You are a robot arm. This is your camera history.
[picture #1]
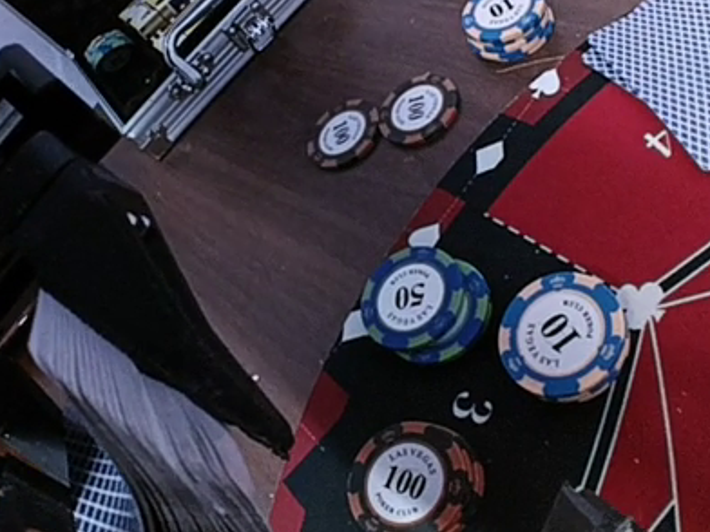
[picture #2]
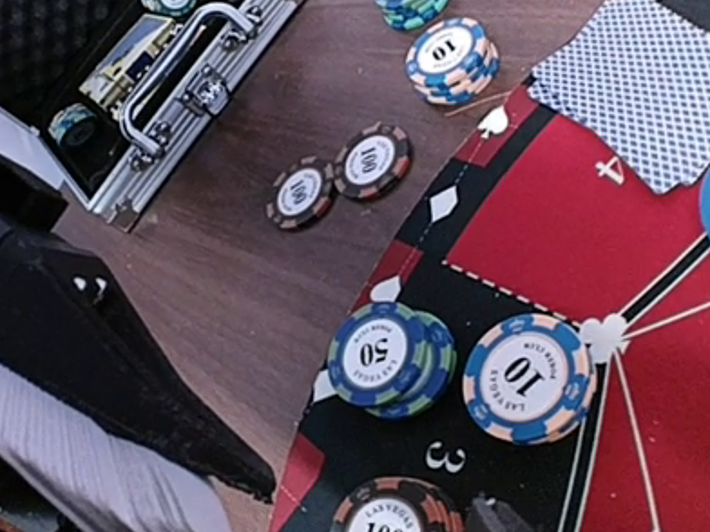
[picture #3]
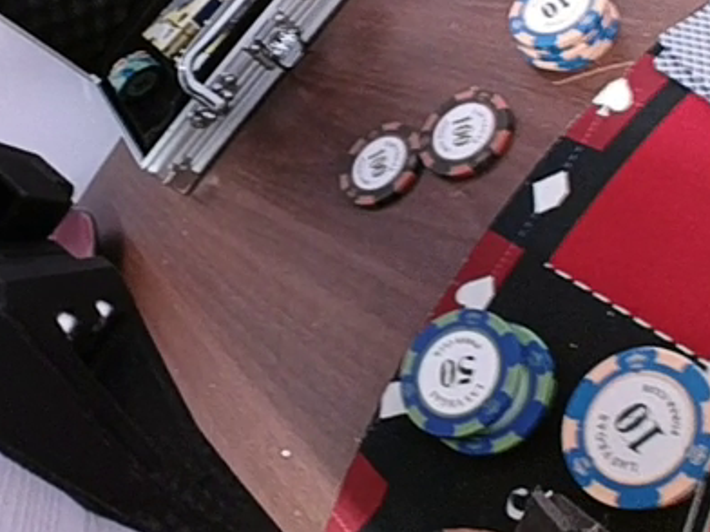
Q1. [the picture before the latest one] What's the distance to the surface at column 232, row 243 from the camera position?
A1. Roughly 311 mm

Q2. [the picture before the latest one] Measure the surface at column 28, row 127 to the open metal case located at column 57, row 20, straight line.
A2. Roughly 100 mm

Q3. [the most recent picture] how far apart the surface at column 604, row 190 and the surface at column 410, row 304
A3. Roughly 77 mm

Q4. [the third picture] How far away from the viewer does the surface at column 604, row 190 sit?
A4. Roughly 184 mm

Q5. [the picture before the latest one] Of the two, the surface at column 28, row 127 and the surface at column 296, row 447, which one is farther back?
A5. The surface at column 28, row 127

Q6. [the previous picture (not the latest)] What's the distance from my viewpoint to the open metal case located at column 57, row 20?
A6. Roughly 465 mm

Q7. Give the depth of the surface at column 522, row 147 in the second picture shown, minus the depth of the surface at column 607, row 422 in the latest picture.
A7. 93 mm

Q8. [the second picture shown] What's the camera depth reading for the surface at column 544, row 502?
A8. Roughly 172 mm

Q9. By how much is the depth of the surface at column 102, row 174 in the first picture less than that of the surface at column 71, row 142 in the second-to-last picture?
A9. 326 mm

